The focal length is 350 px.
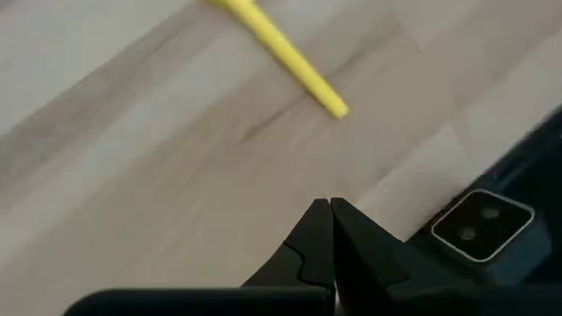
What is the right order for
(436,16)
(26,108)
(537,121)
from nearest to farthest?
(26,108) < (436,16) < (537,121)

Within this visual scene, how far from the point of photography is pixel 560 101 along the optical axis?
21.3 centimetres

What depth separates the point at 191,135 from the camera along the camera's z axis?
6.97 inches

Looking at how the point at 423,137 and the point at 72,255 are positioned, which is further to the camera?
the point at 423,137

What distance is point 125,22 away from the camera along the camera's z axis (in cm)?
16.4

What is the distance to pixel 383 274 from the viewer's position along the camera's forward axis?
0.205ft

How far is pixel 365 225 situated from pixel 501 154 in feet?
0.562

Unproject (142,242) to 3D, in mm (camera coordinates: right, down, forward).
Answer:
(-69, 43, 180)

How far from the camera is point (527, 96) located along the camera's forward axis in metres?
0.208

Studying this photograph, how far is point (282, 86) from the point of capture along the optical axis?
0.181 m

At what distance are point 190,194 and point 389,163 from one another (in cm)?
11.0

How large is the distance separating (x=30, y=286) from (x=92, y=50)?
117 millimetres

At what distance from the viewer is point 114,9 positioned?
0.533ft

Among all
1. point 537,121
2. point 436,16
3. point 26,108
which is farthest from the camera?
point 537,121

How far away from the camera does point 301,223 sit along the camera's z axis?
0.088 meters

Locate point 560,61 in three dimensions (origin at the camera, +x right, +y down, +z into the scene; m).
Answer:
(0.173, -0.060, 0.209)

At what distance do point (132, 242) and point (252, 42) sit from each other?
0.117 meters

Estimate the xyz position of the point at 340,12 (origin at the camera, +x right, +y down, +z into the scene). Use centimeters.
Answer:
(3.1, -7.6, 18.1)

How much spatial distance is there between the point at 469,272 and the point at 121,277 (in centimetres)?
17.3

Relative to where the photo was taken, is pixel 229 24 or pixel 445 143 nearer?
pixel 229 24

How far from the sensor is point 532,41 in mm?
204

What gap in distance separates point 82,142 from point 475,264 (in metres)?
0.198

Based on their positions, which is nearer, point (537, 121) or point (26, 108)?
point (26, 108)
